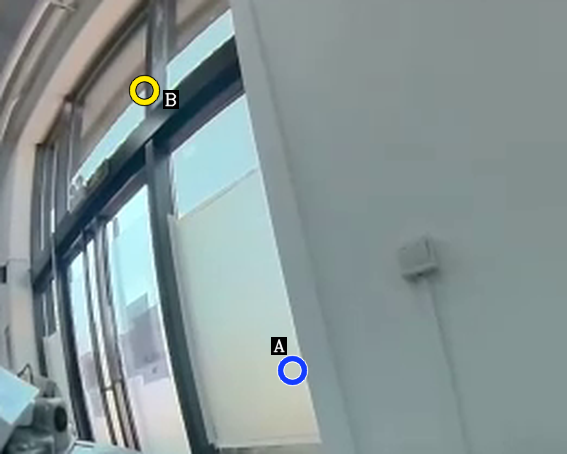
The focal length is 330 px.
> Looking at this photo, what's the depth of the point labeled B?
About 2.44 m.
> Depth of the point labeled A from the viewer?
About 1.26 m.
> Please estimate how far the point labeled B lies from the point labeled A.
About 2.24 m.
